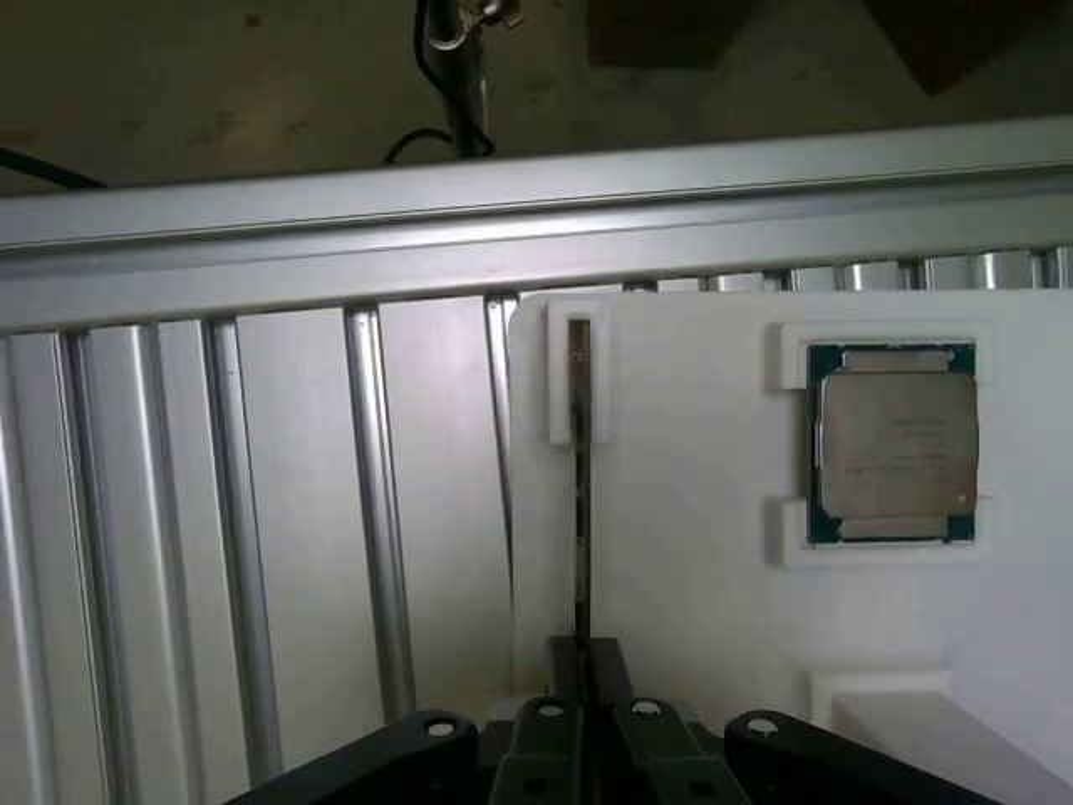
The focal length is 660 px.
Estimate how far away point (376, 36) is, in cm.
101.3
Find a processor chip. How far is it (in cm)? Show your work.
Position in the image: (892, 410)
Endpoints: (893, 346), (893, 540)
Apparent span = 540 - 346 = 194 px
Actual span ≈ 5.1 cm
Distance from the camera = focal length × actual span / apparent span = 660 × 5.1 / 194 = 17.4 cm
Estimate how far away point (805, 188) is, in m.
0.191
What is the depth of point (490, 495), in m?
0.185
